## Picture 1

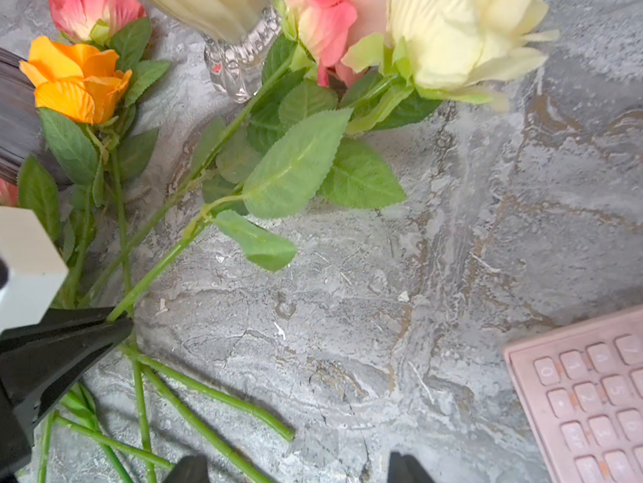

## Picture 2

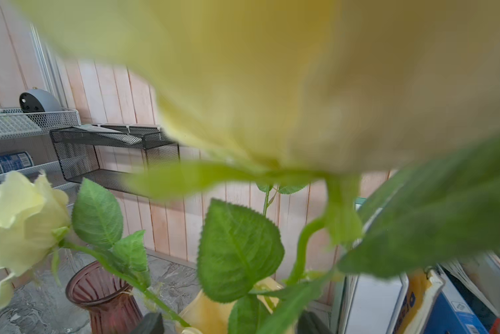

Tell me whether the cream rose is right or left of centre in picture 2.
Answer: Left
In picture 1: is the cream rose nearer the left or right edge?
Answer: Right
